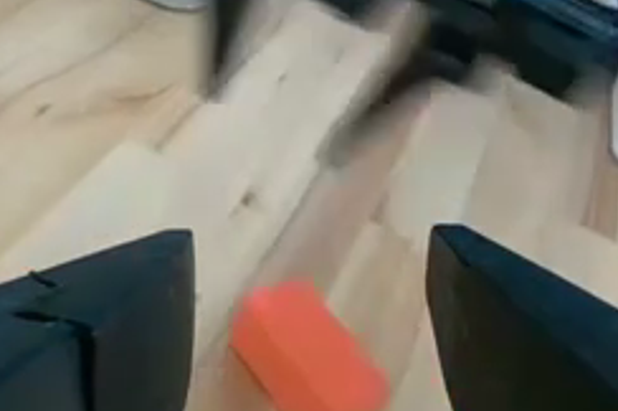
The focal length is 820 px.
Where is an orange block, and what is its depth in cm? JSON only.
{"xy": [310, 364], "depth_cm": 31.1}
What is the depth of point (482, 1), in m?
0.295
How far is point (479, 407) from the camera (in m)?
0.088
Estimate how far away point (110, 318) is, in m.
0.073
